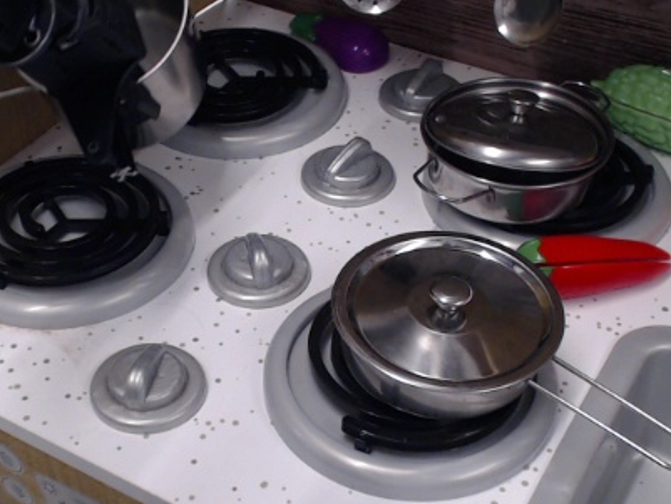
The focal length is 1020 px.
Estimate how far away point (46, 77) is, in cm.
43.9
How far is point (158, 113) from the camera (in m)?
0.505
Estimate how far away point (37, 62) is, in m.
0.426
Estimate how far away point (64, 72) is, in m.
0.440
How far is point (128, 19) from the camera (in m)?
0.443
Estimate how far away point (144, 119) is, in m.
0.510
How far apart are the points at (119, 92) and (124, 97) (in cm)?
0.4
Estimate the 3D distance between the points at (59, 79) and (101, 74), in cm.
1.9
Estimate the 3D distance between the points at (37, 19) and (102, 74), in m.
0.046
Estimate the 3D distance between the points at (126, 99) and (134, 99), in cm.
0.8
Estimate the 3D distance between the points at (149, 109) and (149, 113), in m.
0.002
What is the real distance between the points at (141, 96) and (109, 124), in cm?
4.7
